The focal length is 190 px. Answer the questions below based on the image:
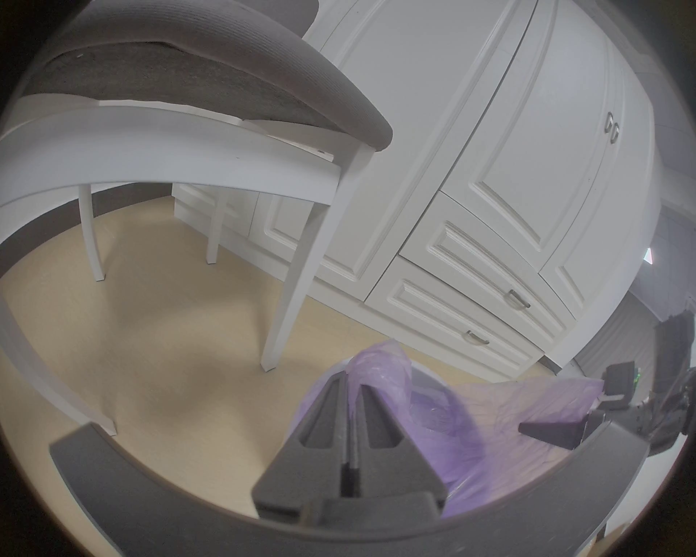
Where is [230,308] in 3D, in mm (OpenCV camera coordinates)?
(-292, 71, 417)

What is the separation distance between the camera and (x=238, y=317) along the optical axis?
41.1 cm

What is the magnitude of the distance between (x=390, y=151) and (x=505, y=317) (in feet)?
1.903

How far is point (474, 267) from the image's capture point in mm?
434

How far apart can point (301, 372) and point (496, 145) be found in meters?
0.676

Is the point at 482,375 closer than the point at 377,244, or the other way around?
the point at 377,244

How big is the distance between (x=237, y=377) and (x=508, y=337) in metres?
0.798

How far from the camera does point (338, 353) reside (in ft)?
1.553

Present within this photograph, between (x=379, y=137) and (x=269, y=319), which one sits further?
(x=269, y=319)

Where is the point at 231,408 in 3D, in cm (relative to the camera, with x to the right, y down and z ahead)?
(-20.4, 22.6, 25.5)

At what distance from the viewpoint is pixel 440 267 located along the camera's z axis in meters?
0.454

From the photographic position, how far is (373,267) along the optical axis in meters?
0.495

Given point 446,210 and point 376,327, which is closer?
point 446,210

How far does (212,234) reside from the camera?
44.2 centimetres

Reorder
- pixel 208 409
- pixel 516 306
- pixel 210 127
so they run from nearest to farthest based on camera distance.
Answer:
pixel 210 127
pixel 208 409
pixel 516 306

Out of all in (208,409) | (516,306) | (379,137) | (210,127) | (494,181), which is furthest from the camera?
(516,306)

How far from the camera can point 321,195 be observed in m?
0.162

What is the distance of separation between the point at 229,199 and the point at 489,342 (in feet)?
3.131

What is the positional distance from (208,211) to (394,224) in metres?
0.583

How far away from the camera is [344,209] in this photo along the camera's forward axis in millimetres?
191

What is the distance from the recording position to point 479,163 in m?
0.325

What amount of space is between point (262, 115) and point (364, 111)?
22.5cm

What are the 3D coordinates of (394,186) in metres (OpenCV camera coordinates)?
(0.107, -0.210, 0.391)
